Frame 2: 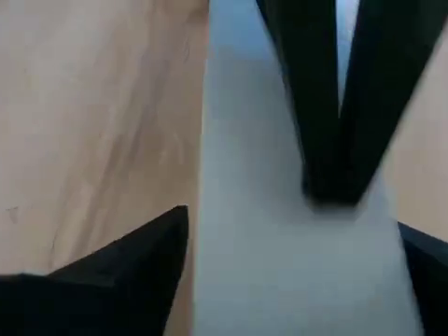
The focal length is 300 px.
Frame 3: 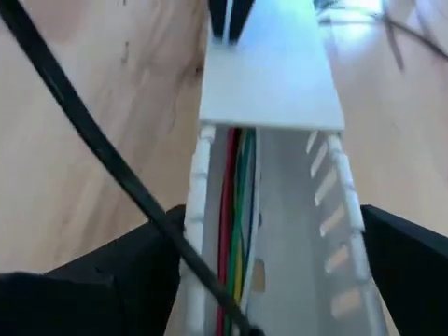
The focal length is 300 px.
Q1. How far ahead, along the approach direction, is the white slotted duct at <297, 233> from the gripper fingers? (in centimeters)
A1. 1.7 centimeters

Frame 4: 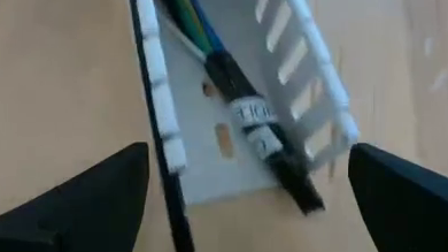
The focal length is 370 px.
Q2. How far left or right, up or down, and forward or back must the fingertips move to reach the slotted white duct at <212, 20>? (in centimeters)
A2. left 0.6 centimeters, then up 3.0 centimeters, then forward 6.5 centimeters

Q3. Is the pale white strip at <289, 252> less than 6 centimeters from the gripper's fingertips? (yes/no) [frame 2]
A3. yes

